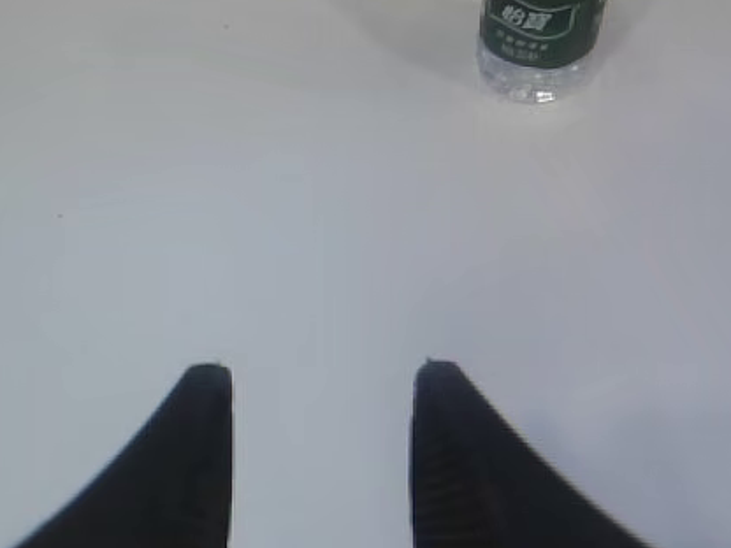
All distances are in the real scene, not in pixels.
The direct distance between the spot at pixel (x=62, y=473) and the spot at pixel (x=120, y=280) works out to 0.091 meters.
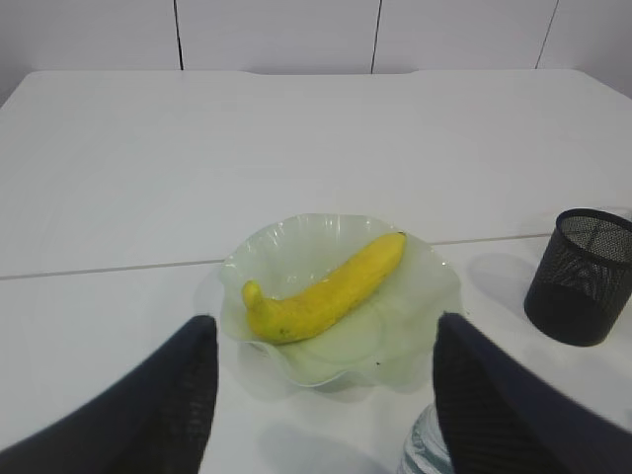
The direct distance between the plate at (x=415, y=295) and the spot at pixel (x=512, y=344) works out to 0.099 meters.
